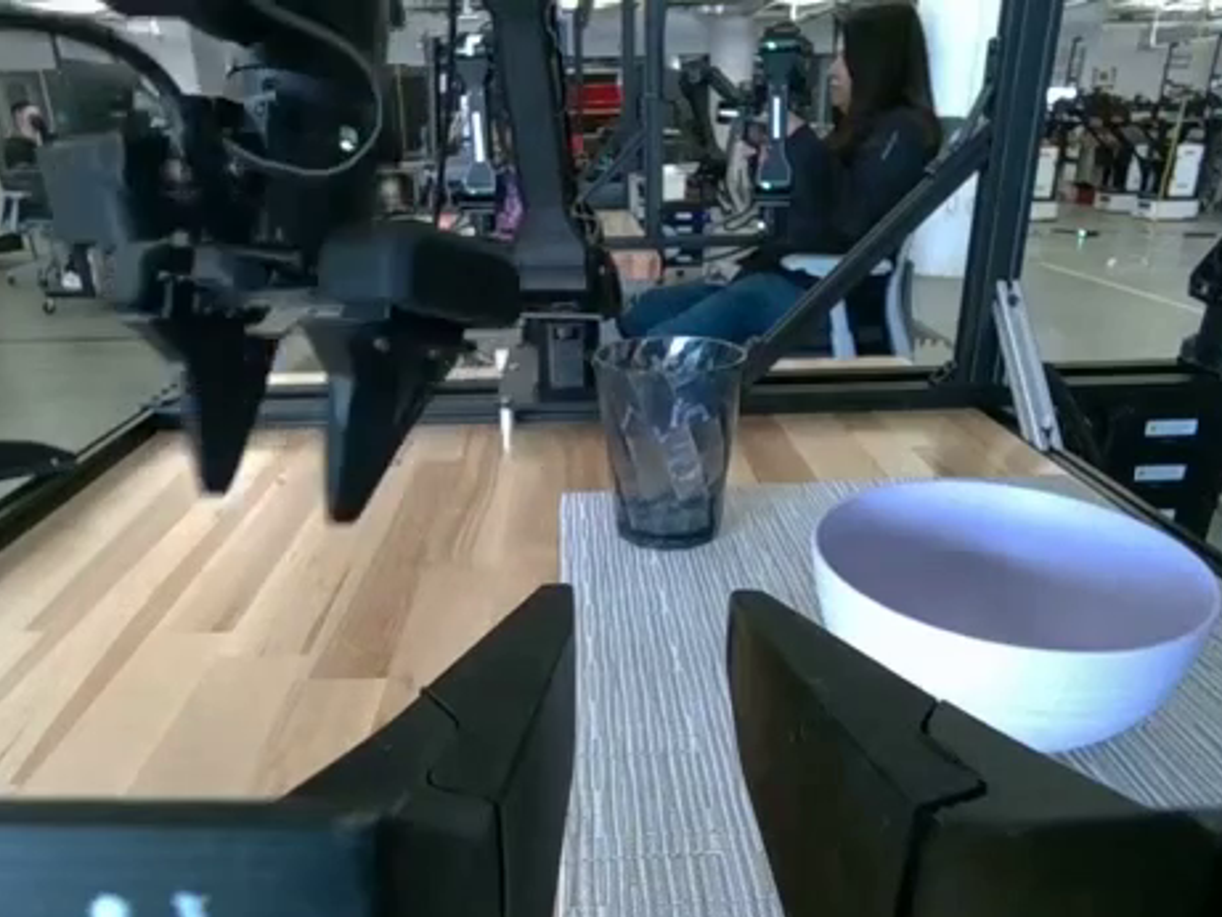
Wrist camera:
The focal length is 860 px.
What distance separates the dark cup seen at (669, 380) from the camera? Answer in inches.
Maybe 19.8 in.
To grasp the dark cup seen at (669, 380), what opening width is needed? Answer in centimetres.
Somewhere near 7.6 cm.
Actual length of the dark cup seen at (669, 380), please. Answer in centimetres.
13.3 cm end to end.
